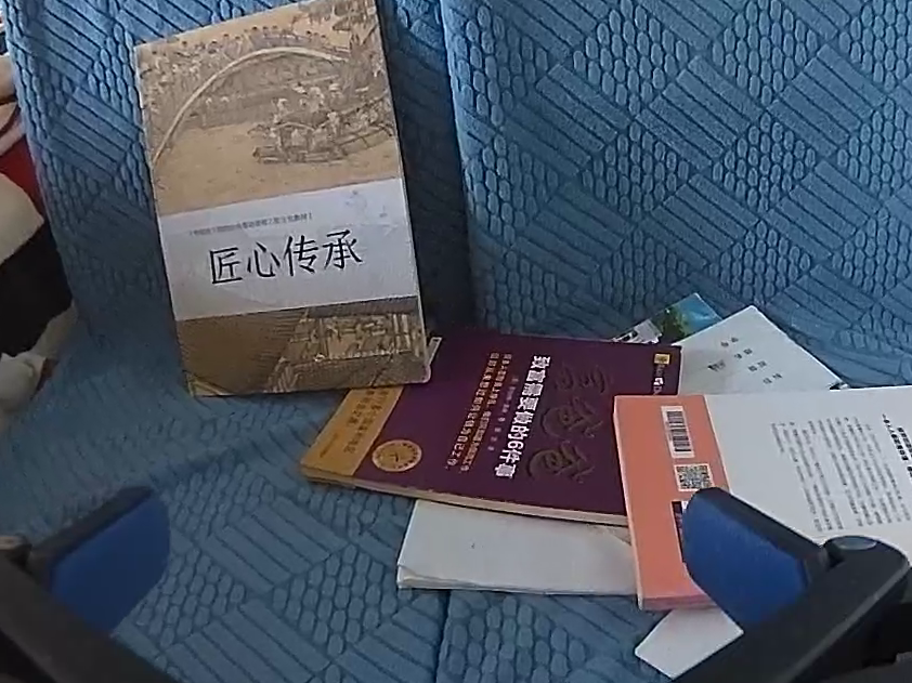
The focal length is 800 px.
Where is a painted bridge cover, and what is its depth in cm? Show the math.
Location: (296, 198)
Endpoints: (255, 14), (307, 388)
Size in the image = √((307 - 255)² + (388 - 14)²) = 378 px
True size ≈ 25.9 cm
Distance = focal length × true size / size in the image = 800 × 25.9 / 378 = 54.8 cm
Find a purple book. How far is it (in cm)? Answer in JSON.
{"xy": [512, 431], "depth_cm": 48.2}
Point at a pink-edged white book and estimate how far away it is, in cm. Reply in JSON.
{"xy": [794, 490], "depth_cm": 40.6}
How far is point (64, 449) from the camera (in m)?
0.528
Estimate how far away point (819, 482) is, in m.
0.407
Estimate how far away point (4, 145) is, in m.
0.620
